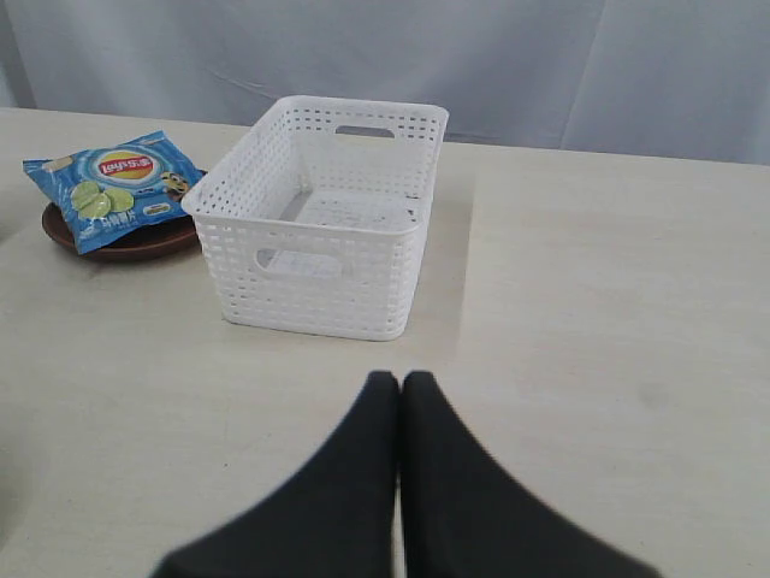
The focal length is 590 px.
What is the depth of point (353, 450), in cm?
8.4
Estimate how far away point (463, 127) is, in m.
1.015
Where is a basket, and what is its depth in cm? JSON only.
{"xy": [271, 199], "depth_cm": 49.1}
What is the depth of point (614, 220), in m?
0.526
